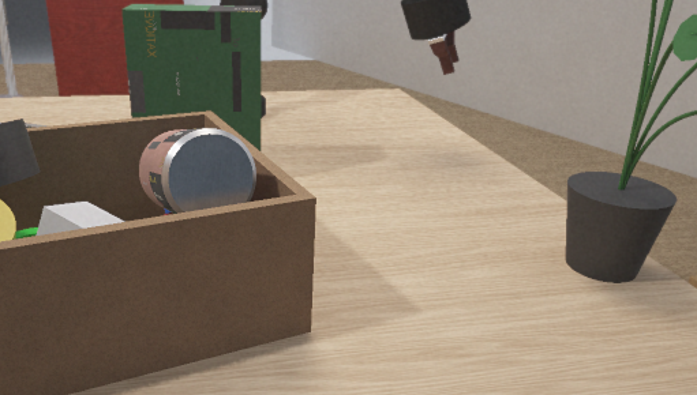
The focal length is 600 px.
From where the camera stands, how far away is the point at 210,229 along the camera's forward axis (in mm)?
411

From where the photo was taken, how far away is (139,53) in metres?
0.693

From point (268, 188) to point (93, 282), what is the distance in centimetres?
16.7

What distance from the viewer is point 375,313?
52.3 centimetres

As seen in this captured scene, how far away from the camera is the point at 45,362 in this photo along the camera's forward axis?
15.19 inches

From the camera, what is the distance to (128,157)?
0.612m

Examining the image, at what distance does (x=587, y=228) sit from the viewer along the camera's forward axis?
58.6cm

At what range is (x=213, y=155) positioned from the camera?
444 millimetres

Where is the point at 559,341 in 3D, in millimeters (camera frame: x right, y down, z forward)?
(170, 117, 506)

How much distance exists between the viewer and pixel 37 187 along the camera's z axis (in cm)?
57.7

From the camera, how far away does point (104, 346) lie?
403 millimetres

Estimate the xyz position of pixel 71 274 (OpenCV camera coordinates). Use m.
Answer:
(-0.179, 0.050, 0.373)

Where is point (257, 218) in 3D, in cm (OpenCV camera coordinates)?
(-6.6, 1.5, 42.6)
